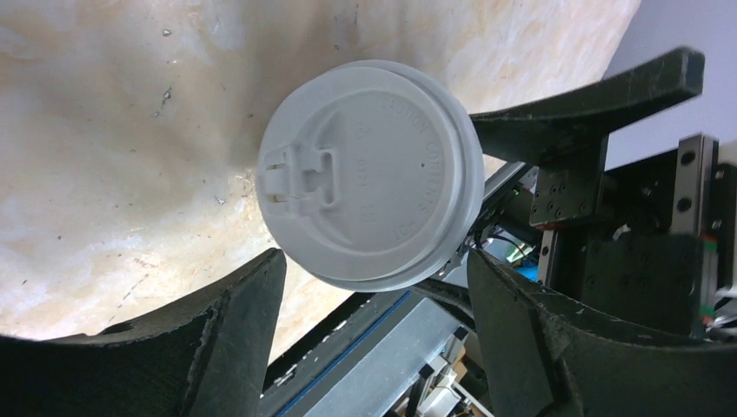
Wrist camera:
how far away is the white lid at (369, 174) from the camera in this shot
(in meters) That's 0.136 meters.
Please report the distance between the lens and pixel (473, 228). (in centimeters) Roughly 47.1 centimeters.
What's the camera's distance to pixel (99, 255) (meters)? 0.136 meters or so.
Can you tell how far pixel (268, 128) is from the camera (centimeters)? 14.7 centimeters.
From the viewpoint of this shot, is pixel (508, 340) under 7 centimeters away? No.
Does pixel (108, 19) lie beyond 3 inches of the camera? Yes.
